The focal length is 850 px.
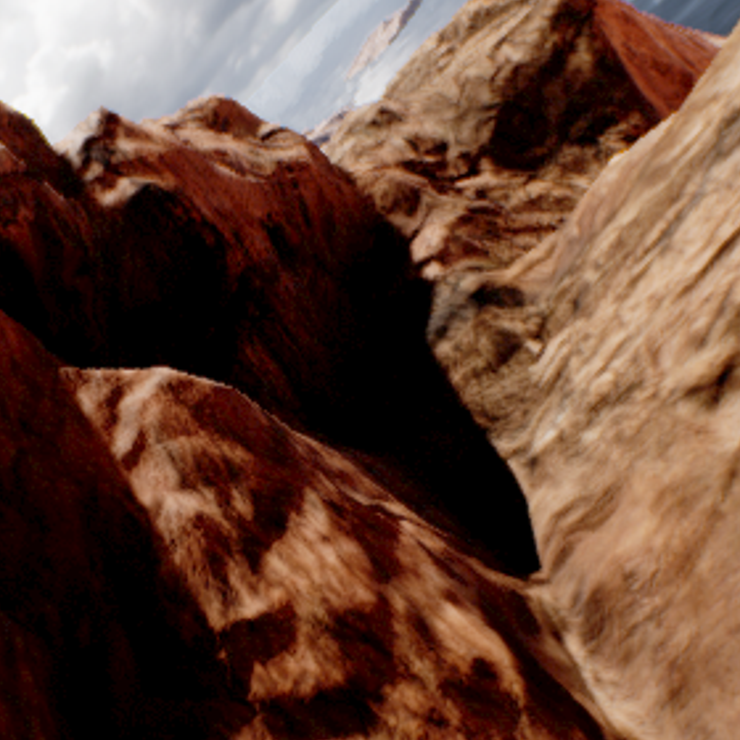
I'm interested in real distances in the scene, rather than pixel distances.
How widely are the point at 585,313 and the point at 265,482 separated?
579 centimetres

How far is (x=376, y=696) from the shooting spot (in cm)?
657

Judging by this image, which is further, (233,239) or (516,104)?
(516,104)

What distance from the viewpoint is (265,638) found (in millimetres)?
6792

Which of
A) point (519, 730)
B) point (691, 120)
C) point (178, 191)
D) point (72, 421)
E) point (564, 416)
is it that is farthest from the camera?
point (178, 191)

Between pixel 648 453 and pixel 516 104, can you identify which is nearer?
pixel 648 453

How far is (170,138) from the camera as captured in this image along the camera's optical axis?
15.8m

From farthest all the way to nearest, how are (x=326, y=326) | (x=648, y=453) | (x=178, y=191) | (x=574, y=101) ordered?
(x=574, y=101), (x=326, y=326), (x=178, y=191), (x=648, y=453)

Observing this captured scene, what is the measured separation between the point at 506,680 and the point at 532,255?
961cm

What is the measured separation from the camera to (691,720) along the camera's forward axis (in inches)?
294

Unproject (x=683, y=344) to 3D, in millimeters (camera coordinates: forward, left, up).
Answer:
(9825, -3251, 202)

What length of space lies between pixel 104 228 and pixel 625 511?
858cm

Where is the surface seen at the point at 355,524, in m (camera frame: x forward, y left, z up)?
(8.69, 0.18, -1.61)

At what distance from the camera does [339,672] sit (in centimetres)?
668

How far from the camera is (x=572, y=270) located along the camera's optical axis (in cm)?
1391

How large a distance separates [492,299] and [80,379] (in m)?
7.62

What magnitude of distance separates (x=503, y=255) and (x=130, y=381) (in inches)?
374

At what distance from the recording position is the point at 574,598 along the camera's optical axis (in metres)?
9.53

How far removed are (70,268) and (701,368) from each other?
27.9 feet

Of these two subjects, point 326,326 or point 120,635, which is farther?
point 326,326

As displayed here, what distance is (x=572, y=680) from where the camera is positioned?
27.8 feet

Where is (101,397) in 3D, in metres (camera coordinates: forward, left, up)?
(9.12, 3.01, -0.31)

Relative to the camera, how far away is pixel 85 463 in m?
8.33
